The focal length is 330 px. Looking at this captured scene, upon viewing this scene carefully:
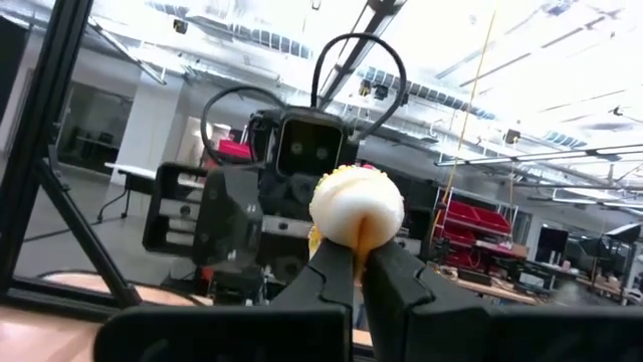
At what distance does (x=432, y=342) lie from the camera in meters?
0.050

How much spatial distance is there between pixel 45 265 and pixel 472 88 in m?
4.698

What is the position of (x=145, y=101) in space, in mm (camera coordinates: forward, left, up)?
(4904, 2700, 1249)

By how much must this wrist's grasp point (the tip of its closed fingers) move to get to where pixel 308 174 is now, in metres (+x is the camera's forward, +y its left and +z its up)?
(0.130, 0.021, 0.025)

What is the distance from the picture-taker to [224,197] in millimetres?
178

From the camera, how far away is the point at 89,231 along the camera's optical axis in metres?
0.522

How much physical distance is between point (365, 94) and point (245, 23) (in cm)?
184.0

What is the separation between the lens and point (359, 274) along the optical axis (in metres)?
0.090

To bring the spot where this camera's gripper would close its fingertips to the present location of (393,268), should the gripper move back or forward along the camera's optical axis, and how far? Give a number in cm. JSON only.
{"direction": "back", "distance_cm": 3.6}

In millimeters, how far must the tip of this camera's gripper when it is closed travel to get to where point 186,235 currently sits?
136

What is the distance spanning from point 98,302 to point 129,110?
5162 millimetres

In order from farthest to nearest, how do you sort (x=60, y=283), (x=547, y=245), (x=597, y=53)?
(x=547, y=245)
(x=597, y=53)
(x=60, y=283)

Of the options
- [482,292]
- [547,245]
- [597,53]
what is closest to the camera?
[482,292]

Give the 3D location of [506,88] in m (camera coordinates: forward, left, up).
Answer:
(4.149, -2.368, 1.213)

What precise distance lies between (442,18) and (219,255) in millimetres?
3843

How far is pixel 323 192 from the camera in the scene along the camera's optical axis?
0.094m

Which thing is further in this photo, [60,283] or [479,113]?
[479,113]

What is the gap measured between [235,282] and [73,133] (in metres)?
5.494

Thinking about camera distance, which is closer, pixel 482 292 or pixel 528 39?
pixel 482 292

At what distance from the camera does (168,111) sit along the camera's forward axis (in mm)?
4942

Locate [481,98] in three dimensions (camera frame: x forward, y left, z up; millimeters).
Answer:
(4405, -2166, 1161)

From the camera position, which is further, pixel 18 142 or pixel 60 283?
pixel 60 283

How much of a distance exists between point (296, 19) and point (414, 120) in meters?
2.075

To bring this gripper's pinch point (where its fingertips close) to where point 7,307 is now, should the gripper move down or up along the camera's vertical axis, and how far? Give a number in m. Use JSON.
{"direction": "down", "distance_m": 0.173}

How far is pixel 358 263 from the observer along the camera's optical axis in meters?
0.089

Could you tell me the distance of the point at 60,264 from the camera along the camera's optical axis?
2344 millimetres

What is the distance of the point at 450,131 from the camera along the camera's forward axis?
471.6 cm
